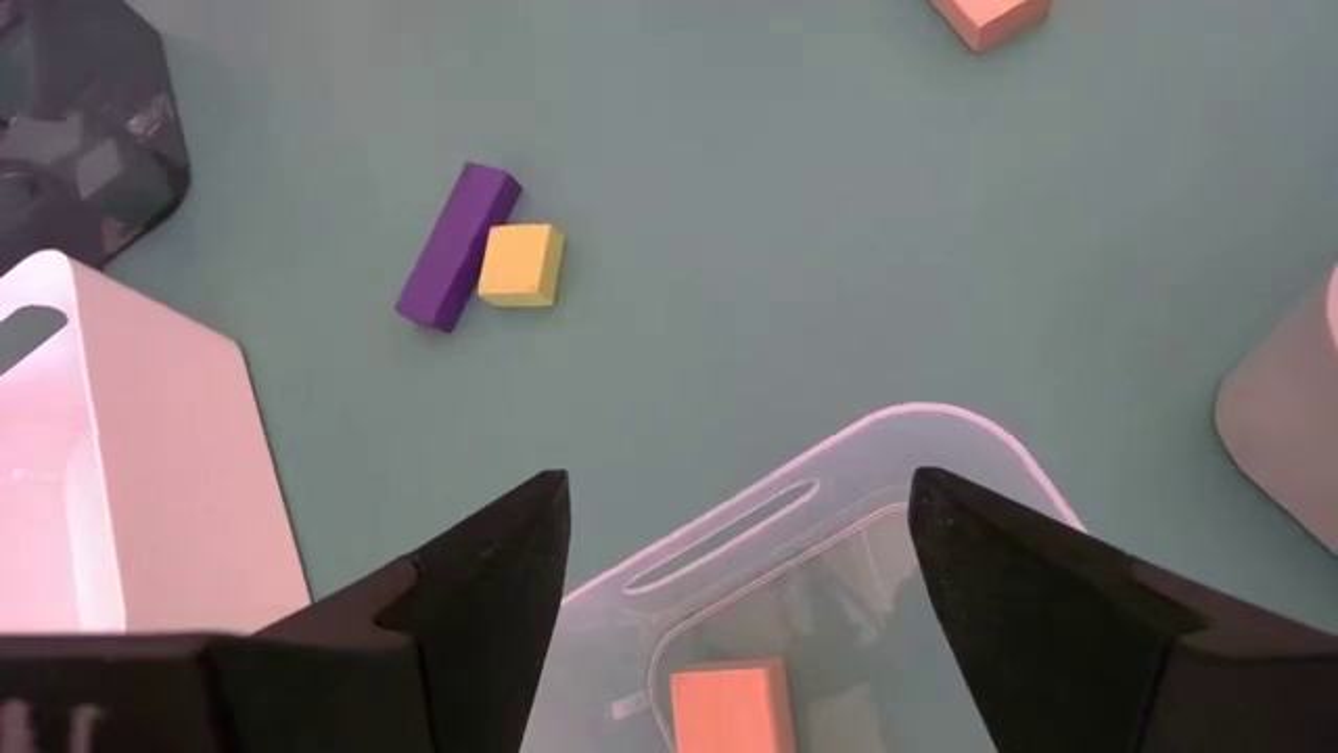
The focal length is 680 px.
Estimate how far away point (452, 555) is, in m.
0.074
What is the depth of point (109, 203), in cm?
38.2
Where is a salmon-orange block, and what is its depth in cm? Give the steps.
Pixel: (732, 714)
Opposite edges: (674, 713), (788, 704)
Apparent span = √((788 − 674)² + (713 − 704)²) = 114 px
Real span ≈ 3.4 cm
Depth = focal length × real span / apparent span = 680 × 3.4 / 114 = 20.3 cm
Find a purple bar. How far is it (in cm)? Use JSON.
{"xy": [456, 249], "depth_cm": 29.6}
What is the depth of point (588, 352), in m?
0.278
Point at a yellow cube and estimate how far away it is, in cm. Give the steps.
Pixel: (519, 266)
Opposite edges: (514, 307), (527, 225)
Apparent span = √((527 − 514)² + (307 − 225)²) = 83 px
Real span ≈ 3.5 cm
Depth = focal length × real span / apparent span = 680 × 3.5 / 83 = 28.7 cm
